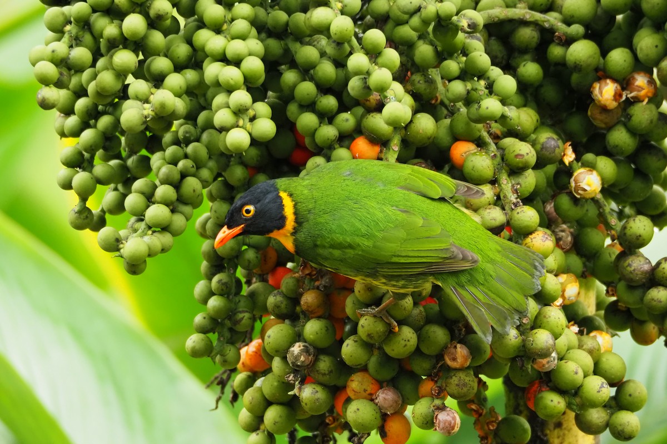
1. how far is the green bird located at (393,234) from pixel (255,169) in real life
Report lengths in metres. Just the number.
0.075
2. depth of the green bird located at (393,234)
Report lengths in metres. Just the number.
0.547
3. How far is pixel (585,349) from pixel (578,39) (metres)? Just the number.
0.145
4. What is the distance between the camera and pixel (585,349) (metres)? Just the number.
0.503
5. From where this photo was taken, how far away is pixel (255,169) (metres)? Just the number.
0.543
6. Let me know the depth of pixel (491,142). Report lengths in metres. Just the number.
0.512
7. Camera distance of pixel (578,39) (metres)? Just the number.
0.521
